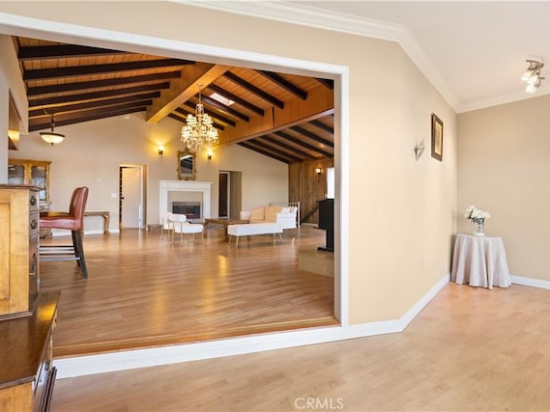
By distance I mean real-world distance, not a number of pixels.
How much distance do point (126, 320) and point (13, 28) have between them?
2.09 metres

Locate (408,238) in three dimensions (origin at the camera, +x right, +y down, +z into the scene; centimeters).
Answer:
(123, 30, 277)

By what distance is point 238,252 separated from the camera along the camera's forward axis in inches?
229

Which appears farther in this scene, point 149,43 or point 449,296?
point 449,296

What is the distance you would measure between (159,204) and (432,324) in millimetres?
9102

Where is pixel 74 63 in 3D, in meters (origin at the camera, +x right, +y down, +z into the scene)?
(-3.14, -2.25, 4.86)

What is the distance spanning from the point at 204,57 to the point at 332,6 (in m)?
1.01

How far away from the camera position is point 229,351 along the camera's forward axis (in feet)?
7.07

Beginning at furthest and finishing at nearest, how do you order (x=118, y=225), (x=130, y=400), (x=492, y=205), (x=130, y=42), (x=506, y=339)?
(x=118, y=225) → (x=492, y=205) → (x=506, y=339) → (x=130, y=42) → (x=130, y=400)

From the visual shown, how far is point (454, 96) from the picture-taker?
4.04 m

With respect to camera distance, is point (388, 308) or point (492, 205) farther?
point (492, 205)

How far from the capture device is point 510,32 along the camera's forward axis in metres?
2.49

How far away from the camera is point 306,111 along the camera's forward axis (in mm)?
6423

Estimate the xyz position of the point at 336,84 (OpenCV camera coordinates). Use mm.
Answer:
(506, -992, 2463)

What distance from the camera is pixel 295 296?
3132mm

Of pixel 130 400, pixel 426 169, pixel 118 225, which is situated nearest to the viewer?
pixel 130 400

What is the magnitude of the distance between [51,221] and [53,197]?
19.2ft

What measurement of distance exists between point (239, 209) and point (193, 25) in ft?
34.2

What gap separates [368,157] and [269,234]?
6.33 m

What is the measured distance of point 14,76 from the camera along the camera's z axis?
3.44 m

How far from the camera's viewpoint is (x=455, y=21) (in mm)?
2360

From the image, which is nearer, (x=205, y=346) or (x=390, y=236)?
(x=205, y=346)

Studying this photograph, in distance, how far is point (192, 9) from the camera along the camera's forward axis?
210 cm
